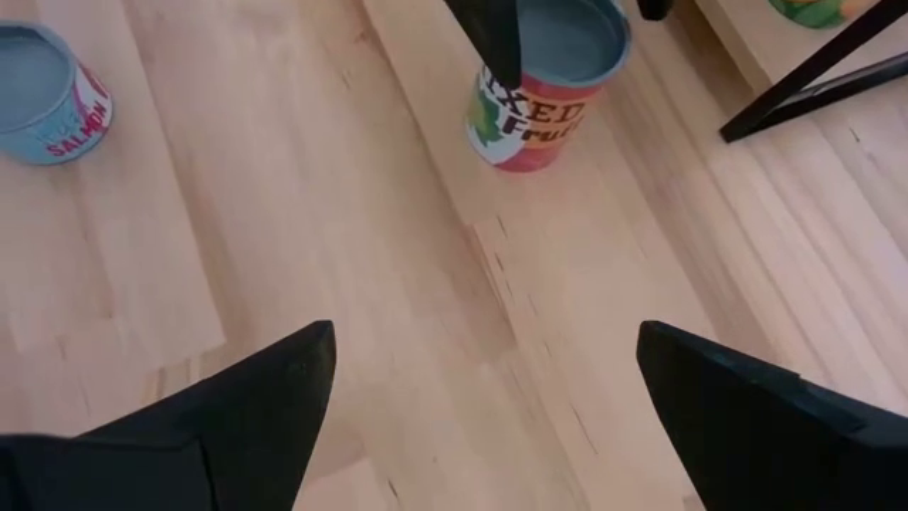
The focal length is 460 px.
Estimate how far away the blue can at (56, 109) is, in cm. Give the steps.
True size ≈ 6.4 cm
Opposite edges: (56, 36), (56, 163)
Size in pixels = 163 - 36 = 127 px
Distance = focal length · true size / size in pixels = 460 · 6.4 / 127 = 23.2 cm
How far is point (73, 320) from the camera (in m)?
0.227
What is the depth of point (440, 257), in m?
0.257
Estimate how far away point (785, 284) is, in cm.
27.6
